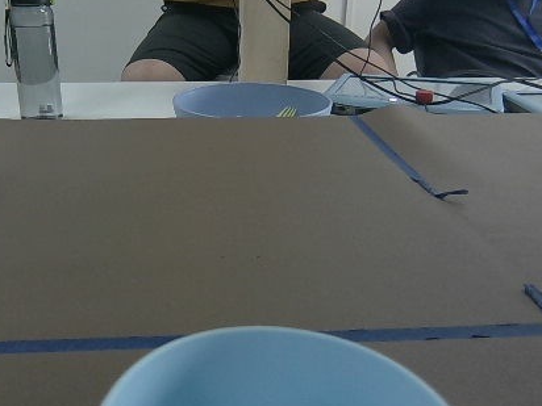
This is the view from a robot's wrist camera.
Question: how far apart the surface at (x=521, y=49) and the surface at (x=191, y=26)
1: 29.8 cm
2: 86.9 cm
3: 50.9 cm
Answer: 2

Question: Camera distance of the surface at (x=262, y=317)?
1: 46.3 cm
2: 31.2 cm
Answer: 2

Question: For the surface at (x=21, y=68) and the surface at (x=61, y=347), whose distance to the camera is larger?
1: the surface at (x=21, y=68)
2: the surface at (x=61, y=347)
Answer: 1

